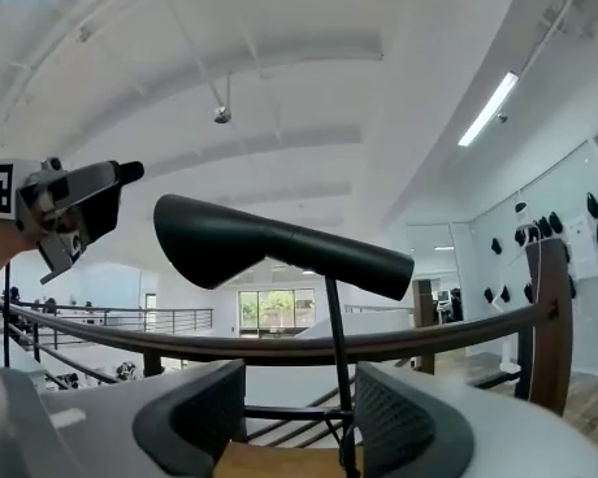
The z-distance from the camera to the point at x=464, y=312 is 8.5ft.
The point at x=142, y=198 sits 13.9ft from the camera.
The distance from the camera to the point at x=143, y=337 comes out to 1.9ft.
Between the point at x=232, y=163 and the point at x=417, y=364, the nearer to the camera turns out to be the point at x=417, y=364.
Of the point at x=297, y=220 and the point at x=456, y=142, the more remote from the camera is the point at x=297, y=220.
